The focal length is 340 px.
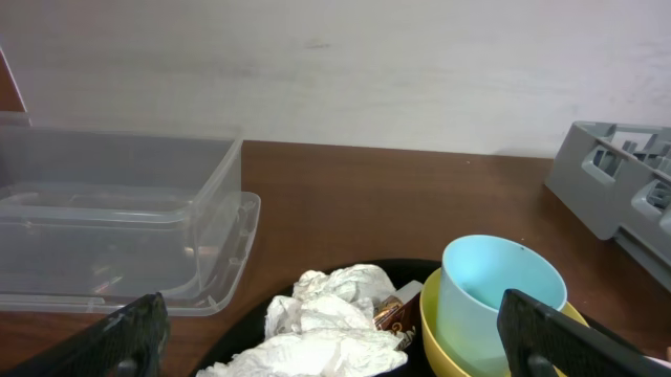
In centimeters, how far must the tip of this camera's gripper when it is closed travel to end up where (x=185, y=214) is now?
18.5

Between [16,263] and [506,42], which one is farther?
[506,42]

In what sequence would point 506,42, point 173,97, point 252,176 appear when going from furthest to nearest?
point 173,97
point 506,42
point 252,176

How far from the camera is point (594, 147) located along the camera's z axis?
1.472 ft

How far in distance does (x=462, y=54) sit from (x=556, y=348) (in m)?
0.571

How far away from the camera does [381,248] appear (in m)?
0.380

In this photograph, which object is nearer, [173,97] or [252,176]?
[252,176]

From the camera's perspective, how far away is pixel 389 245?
38.6 centimetres

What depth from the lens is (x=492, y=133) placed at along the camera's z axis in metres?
0.619

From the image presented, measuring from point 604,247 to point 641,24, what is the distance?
1.269 ft

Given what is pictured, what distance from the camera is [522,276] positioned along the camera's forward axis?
247 millimetres

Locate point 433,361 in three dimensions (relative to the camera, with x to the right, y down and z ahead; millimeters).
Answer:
(69, 122, 239)

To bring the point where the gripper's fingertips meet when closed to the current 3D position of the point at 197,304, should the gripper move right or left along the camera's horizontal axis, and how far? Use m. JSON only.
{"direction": "left", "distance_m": 0.120}

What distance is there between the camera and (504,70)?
567 millimetres

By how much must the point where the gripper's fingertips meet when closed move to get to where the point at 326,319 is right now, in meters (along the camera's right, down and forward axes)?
(-0.006, 0.061, 0.150)

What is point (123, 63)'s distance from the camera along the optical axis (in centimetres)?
56.4

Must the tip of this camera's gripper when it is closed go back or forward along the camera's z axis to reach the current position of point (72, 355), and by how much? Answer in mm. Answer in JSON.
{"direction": "back", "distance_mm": 33}

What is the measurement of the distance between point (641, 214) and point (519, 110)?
285 millimetres

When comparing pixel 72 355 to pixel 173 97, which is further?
pixel 173 97

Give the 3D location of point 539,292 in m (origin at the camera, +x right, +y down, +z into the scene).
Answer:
(0.137, 0.070, 0.227)

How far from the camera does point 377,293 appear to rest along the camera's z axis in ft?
0.949

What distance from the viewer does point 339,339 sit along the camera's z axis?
21.3 cm

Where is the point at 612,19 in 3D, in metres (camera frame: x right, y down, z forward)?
(0.434, -0.267, 0.529)

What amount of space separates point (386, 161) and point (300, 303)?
1.158 ft

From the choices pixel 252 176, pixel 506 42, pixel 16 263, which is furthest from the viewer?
pixel 506 42

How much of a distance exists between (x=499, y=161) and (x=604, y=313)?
1.085ft

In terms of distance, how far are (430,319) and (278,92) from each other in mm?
458
